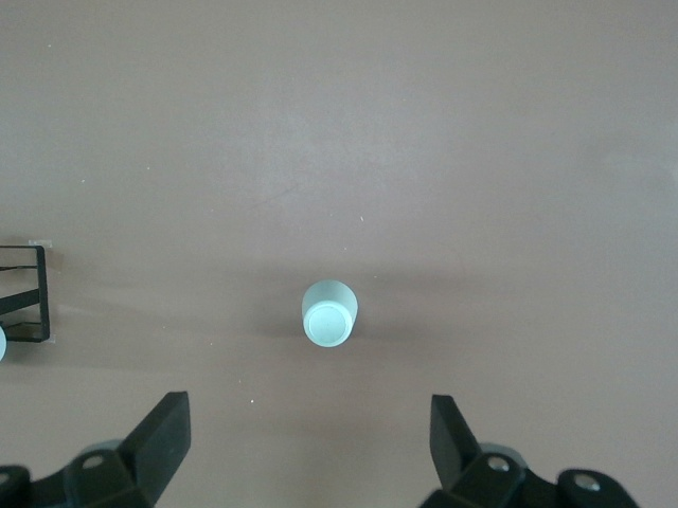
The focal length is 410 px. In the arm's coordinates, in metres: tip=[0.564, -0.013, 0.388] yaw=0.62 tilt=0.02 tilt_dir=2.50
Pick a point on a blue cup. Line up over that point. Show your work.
Blue cup: pixel (331, 302)
Spot straight below the gripper: (332, 271)
Offset right in the picture ≈ -0.001 m
Offset up in the picture ≈ -0.025 m
Picture right, in the arm's axes = (cos(yaw), sin(yaw)) = (cos(0.62), sin(0.62)) = (0.814, 0.581)
Picture up, in the arm's axes = (-sin(yaw), cos(yaw)) = (-0.581, 0.814)
Move = offset right × picture right + offset up × picture up = -0.001 × (0.814, 0.581) + (-0.025) × (-0.581, 0.814) = (0.014, -0.021) m
Target = tip + move = (0.564, -0.013) + (0.014, -0.021) = (0.578, -0.034) m
Distance to move = √(0.014² + (-0.021)²) = 0.025 m
Lined up already (within 0.02 m)? 0.025 ≥ 0.02, so no
